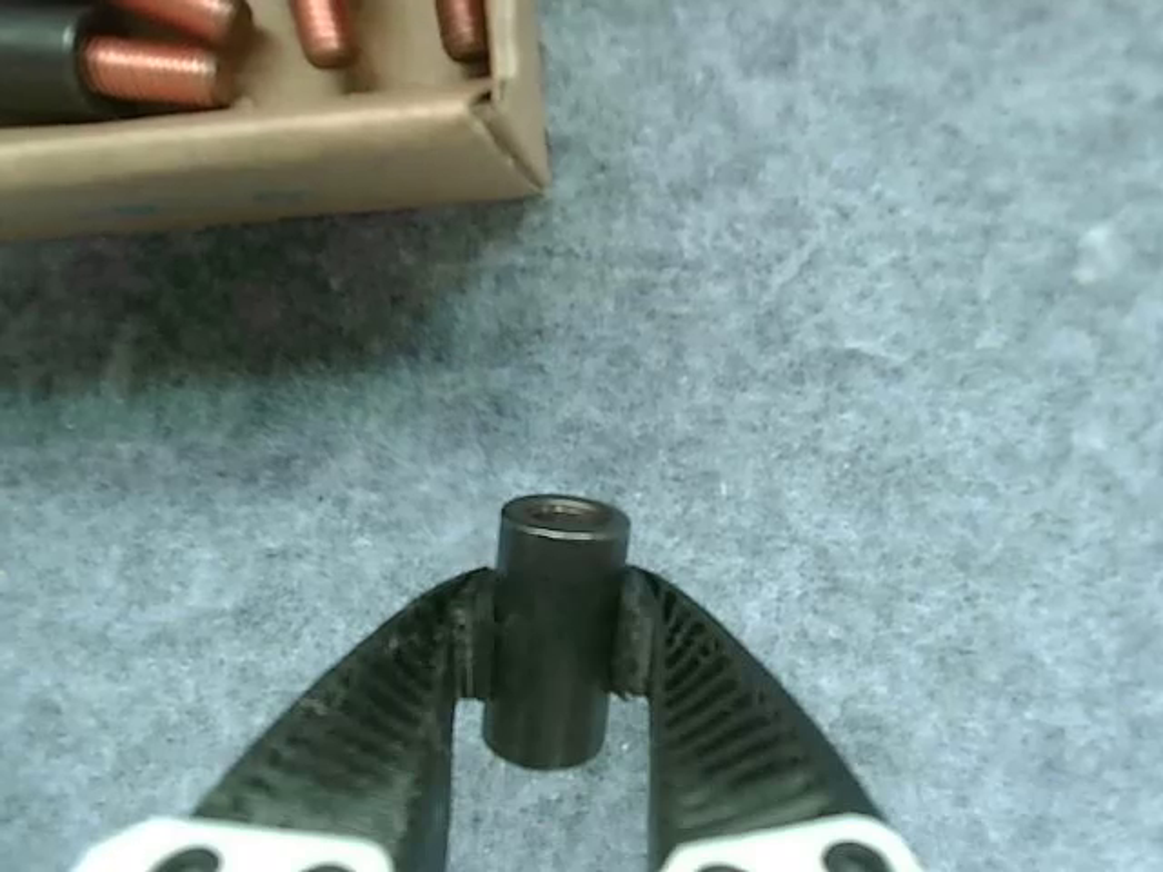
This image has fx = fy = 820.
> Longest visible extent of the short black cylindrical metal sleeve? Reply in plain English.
Somewhere around 3.9 centimeters.
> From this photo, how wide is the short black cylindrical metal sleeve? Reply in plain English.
Probably around 1.7 centimeters.
